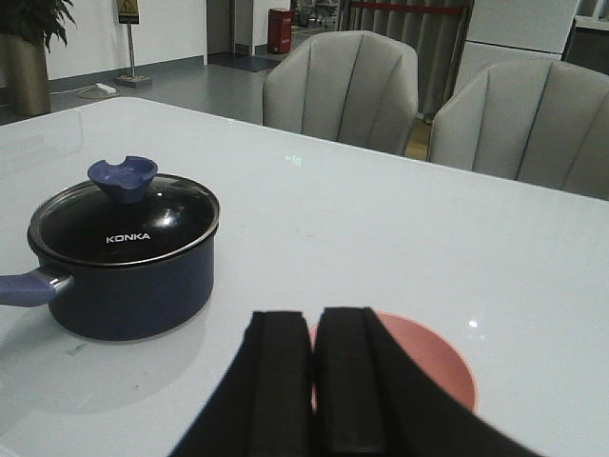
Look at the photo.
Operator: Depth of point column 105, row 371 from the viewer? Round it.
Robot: 40cm
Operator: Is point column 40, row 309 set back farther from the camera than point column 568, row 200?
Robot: no
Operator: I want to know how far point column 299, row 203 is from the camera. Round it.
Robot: 72cm
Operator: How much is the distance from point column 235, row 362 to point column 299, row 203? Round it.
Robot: 64cm
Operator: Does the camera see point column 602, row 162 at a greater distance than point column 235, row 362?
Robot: yes
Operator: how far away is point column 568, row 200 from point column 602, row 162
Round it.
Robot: 41cm
